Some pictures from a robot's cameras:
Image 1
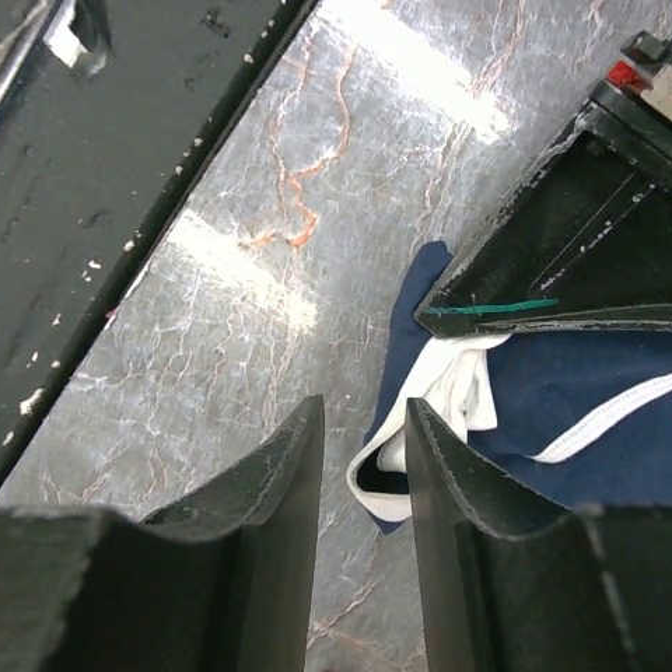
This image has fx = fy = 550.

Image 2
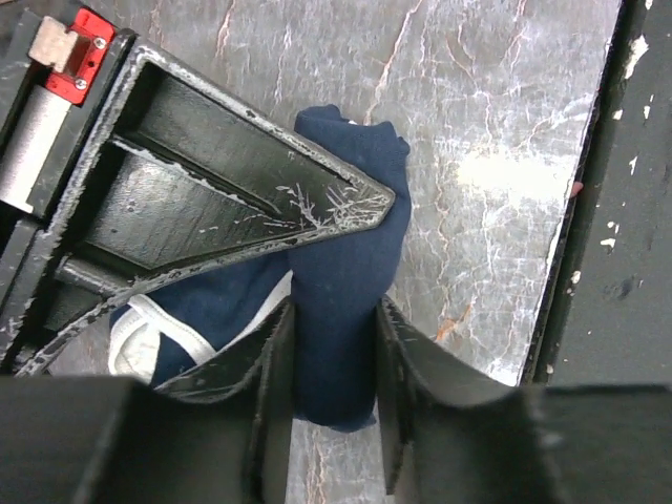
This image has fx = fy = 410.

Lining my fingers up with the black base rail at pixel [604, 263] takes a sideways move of 8.7 centimetres to the right.
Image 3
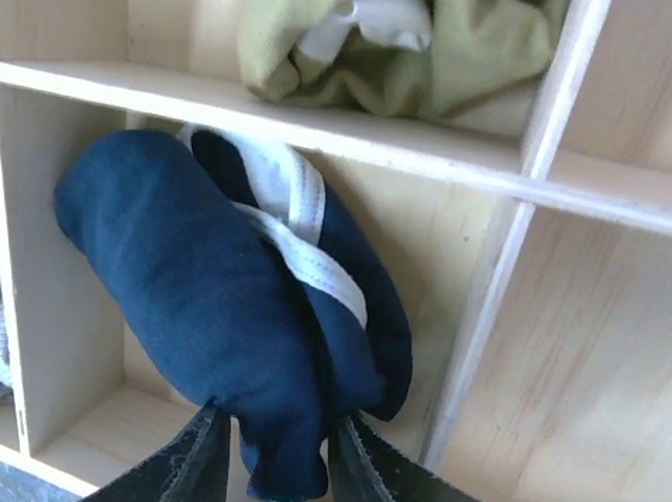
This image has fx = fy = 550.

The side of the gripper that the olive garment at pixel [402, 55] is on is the right.
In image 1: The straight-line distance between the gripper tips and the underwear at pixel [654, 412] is 11.4 centimetres.
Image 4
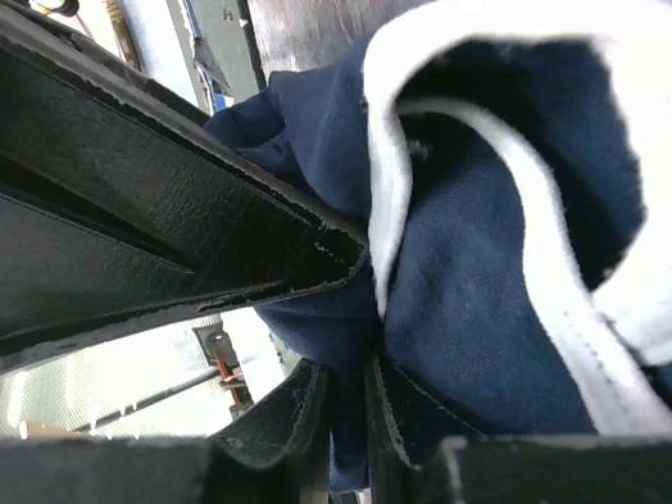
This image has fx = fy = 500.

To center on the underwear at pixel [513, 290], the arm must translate right.
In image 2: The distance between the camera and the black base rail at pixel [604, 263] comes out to 13.3 centimetres.
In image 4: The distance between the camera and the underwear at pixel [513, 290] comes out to 7.4 centimetres.
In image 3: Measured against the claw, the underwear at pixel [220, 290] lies left.
